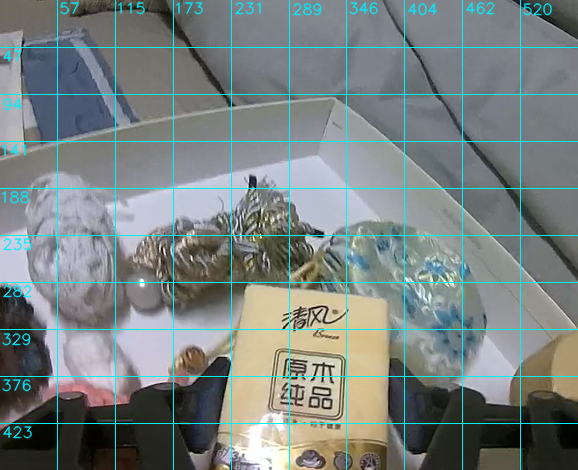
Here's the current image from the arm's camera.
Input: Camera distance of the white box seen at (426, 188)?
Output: 25.9 centimeters.
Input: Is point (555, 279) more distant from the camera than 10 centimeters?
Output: Yes.
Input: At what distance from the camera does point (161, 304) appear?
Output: 20.6 centimeters.
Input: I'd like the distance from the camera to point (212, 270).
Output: 19.0 centimeters.
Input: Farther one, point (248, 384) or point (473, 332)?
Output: Point (473, 332).
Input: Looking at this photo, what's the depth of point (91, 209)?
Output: 18.8 centimeters.
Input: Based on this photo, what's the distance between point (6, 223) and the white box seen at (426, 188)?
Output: 24.8 centimeters.
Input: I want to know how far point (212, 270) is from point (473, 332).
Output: 13.3 centimeters.
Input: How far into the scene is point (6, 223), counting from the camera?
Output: 20.7 centimeters.
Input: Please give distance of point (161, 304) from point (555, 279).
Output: 21.7 centimeters.
